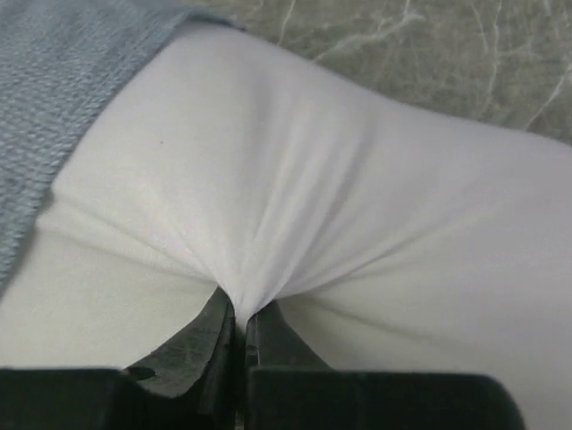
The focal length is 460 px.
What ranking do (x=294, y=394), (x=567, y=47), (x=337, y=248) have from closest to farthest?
(x=294, y=394), (x=337, y=248), (x=567, y=47)

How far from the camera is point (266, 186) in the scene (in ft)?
0.457

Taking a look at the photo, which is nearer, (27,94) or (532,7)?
(27,94)

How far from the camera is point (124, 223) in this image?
5.35 inches

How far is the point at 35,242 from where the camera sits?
13.7 centimetres

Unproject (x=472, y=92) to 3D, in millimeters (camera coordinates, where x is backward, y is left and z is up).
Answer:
(-485, -191, 125)

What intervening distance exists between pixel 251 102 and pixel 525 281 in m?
0.105

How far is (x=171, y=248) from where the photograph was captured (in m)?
0.134

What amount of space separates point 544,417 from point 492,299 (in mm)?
38

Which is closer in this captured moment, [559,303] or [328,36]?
[559,303]

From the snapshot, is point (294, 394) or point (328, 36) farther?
point (328, 36)

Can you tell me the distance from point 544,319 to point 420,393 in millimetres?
134

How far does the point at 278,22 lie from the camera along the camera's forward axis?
19.61 inches

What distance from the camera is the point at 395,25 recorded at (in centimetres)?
49.7

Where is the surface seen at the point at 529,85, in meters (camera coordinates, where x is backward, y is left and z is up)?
(-0.486, -0.250, 0.132)

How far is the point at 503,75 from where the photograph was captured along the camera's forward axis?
487 mm

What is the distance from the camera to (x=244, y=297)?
12.0cm

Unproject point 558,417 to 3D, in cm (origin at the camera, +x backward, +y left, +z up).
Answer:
(-13.9, -8.2, -6.1)

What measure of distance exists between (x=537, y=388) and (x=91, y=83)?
17.1cm

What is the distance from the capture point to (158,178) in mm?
137

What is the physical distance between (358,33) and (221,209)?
1.378 feet

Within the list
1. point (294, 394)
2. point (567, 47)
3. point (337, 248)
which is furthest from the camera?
point (567, 47)

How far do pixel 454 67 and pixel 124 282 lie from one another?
45.1 centimetres
